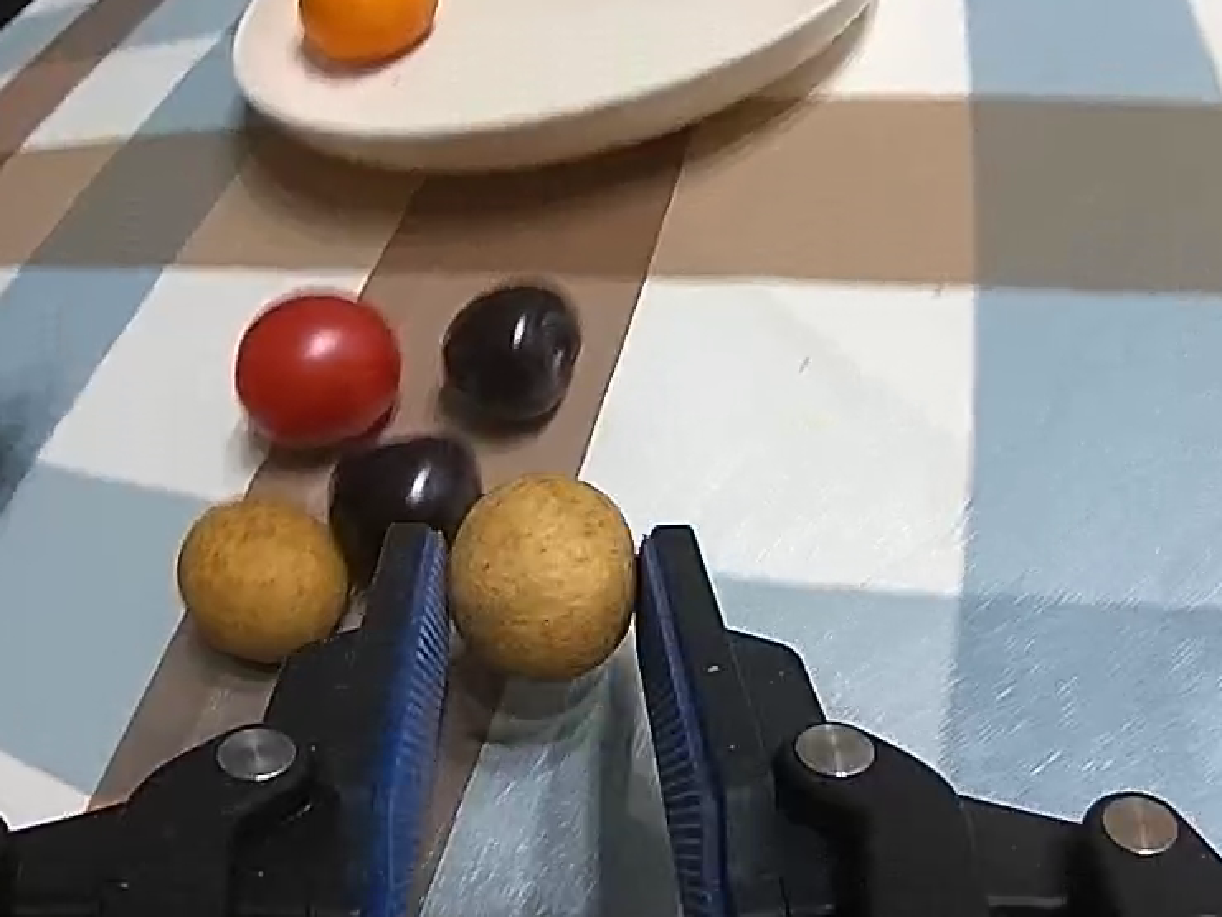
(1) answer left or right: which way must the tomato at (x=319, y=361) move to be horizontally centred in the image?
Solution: right
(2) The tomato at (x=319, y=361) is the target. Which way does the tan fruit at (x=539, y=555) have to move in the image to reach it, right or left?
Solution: left
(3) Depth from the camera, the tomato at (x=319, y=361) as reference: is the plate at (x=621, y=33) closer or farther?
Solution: farther
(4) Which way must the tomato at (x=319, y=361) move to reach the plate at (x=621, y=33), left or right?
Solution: right
